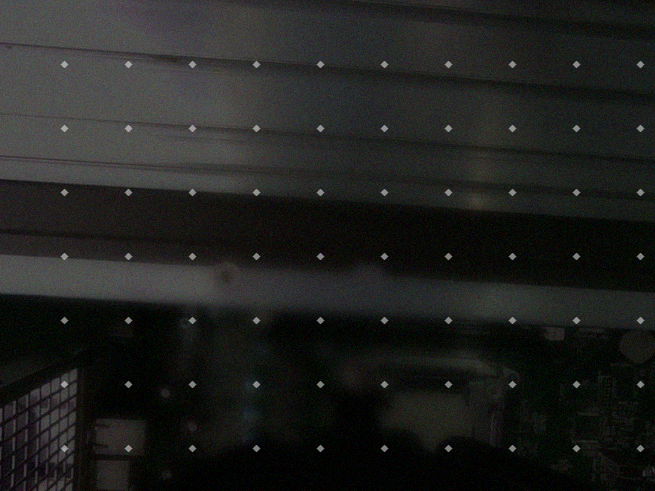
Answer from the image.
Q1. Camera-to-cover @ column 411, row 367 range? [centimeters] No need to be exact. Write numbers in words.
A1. twenty-two centimetres

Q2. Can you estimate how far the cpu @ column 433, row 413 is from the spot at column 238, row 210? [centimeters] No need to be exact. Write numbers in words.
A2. nineteen centimetres

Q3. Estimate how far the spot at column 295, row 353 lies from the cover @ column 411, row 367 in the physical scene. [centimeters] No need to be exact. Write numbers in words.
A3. six centimetres

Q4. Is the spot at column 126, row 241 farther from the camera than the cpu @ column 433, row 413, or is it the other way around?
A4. the cpu @ column 433, row 413

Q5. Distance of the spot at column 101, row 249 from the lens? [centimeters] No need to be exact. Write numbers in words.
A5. seven centimetres

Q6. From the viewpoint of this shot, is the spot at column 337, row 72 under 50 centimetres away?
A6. yes

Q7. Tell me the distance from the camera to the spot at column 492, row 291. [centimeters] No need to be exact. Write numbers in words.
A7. seven centimetres

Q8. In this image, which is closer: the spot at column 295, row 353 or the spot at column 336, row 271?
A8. the spot at column 336, row 271

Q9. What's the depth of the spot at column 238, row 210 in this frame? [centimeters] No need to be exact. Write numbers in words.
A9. seven centimetres

